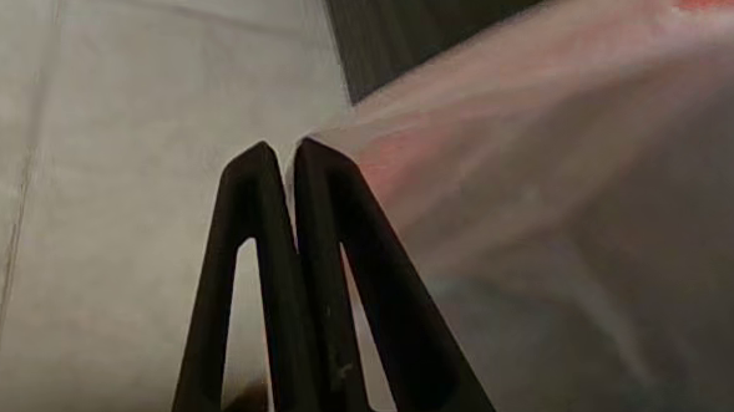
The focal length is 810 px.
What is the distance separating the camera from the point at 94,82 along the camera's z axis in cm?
36.1

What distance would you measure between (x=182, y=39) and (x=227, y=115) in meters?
0.050

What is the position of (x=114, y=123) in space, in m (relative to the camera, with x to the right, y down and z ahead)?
(-0.124, -0.040, 0.380)

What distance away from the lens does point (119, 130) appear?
1.256 feet

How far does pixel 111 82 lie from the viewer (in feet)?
1.193

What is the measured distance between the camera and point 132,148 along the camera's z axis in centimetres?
39.4

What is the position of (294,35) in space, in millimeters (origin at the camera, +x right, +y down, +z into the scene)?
(-34, -78, 371)

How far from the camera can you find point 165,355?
522 mm

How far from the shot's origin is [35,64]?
0.346m

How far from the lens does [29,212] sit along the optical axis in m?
0.406

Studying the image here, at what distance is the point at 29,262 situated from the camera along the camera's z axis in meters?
0.431

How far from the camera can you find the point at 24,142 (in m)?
0.375

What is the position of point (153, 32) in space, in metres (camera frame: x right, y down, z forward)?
(-0.096, -0.077, 0.350)
